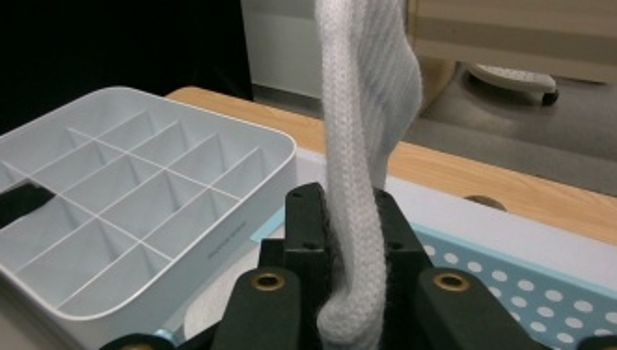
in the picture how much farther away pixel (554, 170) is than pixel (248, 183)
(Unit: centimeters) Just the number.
95.1
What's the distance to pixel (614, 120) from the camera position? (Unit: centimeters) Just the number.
157.5
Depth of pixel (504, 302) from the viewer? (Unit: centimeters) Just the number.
25.6
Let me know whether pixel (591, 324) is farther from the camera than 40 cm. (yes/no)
no
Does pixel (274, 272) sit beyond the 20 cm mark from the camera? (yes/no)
no
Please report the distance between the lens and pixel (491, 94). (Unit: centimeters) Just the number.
181.2
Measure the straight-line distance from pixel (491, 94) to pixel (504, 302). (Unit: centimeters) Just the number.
175.4
